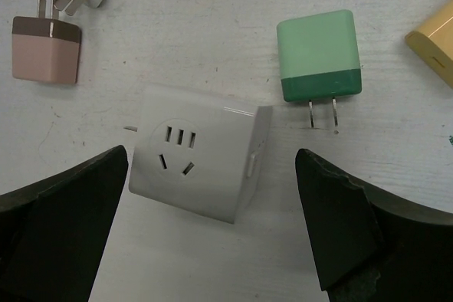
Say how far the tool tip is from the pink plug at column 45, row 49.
146 millimeters
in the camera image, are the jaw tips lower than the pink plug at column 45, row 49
yes
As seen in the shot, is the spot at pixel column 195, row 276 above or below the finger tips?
below
